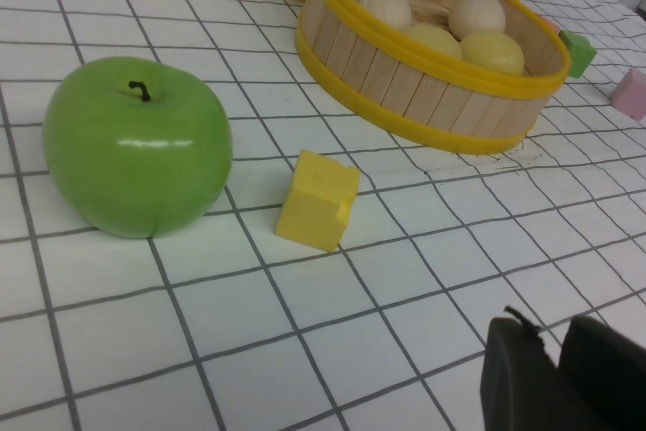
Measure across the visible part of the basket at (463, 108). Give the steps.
Physical size ≈ 18.7 cm
Edges: (313, 77), (565, 77)
Size in the image = 565 − 313 = 252 px
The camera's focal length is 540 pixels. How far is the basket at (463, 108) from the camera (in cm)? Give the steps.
Depth = focal length × physical size / size in the image = 540 × 18.7 / 252 = 40.1 cm
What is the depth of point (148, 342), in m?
0.22
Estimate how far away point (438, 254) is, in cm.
31.4
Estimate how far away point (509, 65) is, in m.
0.41
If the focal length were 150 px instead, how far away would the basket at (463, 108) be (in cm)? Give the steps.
Depth = focal length × physical size / size in the image = 150 × 18.7 / 252 = 11.1 cm
